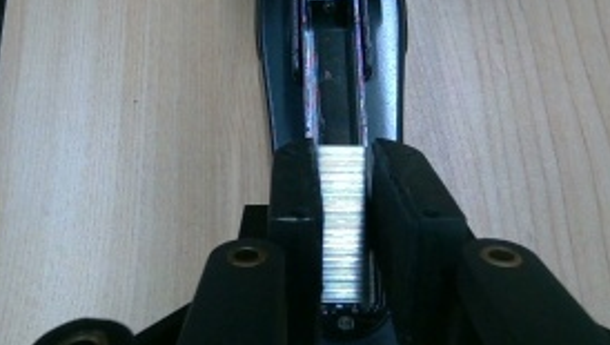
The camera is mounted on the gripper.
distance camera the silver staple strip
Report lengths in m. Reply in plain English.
Somewhere near 0.099 meters.
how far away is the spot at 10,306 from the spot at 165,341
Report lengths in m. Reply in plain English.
Roughly 0.132 meters in a straight line.
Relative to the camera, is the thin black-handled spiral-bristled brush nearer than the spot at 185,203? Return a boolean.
No thin black-handled spiral-bristled brush in view, so I can't say.
